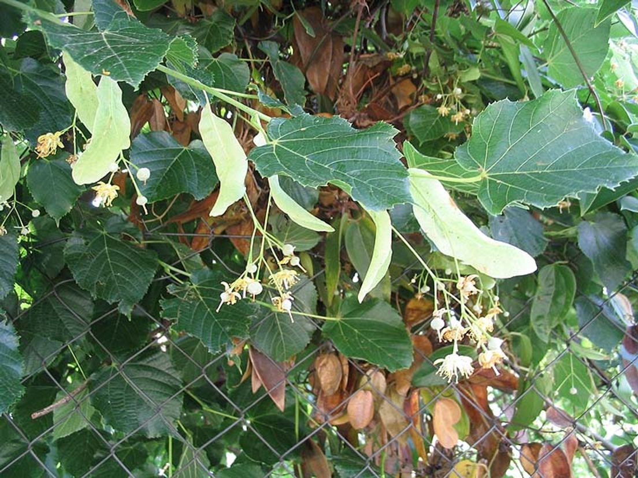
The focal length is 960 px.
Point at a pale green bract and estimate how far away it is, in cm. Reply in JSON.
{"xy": [462, 232], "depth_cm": 53.1}
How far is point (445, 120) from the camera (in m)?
0.797
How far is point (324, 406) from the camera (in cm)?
79.0
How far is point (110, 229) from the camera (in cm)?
72.4
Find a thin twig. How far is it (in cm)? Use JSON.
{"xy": [59, 402], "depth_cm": 72.4}
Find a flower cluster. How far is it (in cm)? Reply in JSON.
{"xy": [468, 330], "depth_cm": 57.4}
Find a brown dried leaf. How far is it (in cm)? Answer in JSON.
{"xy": [319, 52], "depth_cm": 80.7}
